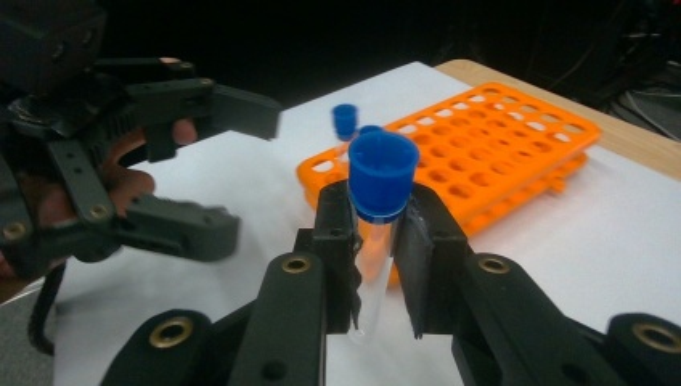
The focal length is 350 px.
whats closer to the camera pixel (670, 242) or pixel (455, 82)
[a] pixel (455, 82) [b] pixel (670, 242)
b
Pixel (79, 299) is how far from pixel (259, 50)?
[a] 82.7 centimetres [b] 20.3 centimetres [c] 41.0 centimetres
a
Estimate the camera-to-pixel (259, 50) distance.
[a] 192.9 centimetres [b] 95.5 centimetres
b
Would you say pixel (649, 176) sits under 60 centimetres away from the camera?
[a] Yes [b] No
a
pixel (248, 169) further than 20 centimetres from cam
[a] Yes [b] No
a
